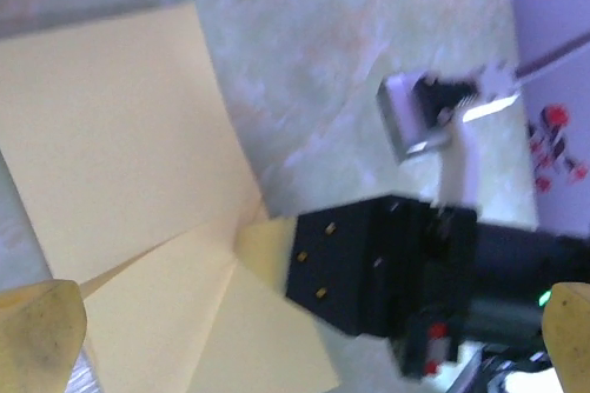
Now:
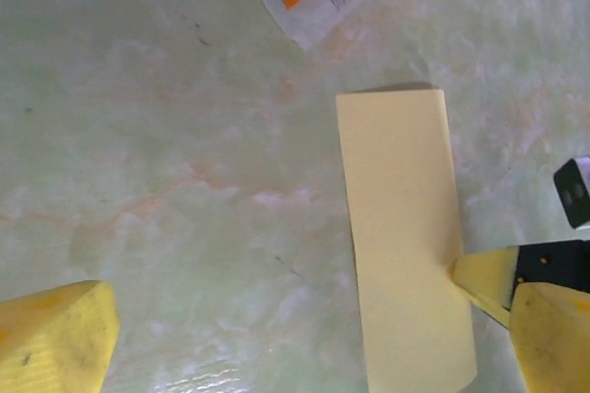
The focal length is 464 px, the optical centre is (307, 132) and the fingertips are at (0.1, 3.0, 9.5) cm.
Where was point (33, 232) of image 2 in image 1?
out of view
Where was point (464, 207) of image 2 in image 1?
[282, 170]
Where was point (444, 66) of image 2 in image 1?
out of view
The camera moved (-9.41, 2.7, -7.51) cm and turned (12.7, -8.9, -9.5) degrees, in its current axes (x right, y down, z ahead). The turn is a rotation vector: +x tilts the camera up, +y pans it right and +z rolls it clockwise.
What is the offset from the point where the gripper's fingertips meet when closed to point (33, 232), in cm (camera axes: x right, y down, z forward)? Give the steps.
In image 1: out of view, so can't triangulate
Depth by eye ≈ 16.7 cm
Right of the camera = (x − centre x) × depth / focal length = (33 − 307) × 16.7 / 464 = -9.9 cm
Down from the camera = (y − centre y) × depth / focal length = (232 − 132) × 16.7 / 464 = 3.6 cm
Offset = (right, down, depth) − fingertips = (-9.9, 3.6, 16.7) − (0.1, 3.0, 9.5) = (-10.0, 0.6, 7.2) cm
Between the fingers? no
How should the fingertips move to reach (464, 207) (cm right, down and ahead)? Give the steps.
In image 1: (282, 170)
Lens distortion: small
Corrected for the turn = (282, 170) rotated by (-12.7, 8.9, 9.5) degrees = (340, 278)
Disparity in x = 340 − 464 = -124 px
Pixels from centre = 340 − 307 = 33 px
Depth = (focal length × move right − pixels from centre × move ahead) / disparity = (464 × (-9.41) − 33 × (-7.51)) / (-124) = (-4366.24 − (-247.83)) / (-124) = -4118.41 / (-124) = 33.2 cm
Right of the camera = (x − centre x) × depth / focal length = (464 − 307) × 33.2 / 464 = 11.2 cm
Down from the camera = (y − centre y) × depth / focal length = (207 − 132) × 33.2 / 464 = 5.4 cm
Offset = (right, down, depth) − fingertips = (11.2, 5.4, 33.2) − (0.1, 3.0, 9.5) = (11.1, 2.4, 23.7) cm
Between the fingers? no
